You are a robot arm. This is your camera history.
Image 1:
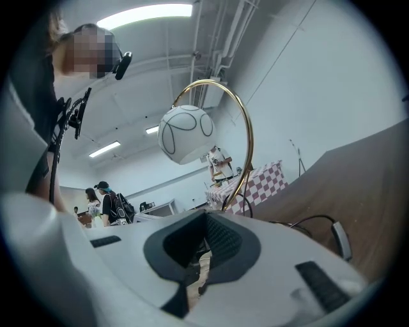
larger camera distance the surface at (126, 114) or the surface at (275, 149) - The surface at (126, 114).
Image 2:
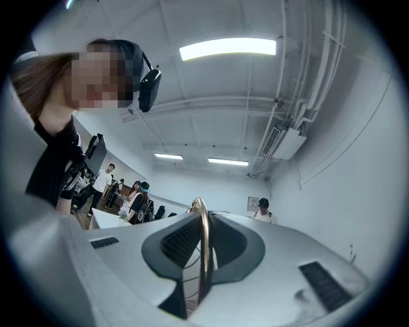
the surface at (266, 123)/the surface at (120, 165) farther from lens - The surface at (120, 165).
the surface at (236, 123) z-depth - 7 feet.
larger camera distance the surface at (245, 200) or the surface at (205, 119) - The surface at (245, 200).
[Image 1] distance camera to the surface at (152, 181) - 11 feet.
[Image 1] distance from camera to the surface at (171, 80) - 6 feet.
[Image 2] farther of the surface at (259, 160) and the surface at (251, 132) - The surface at (259, 160).
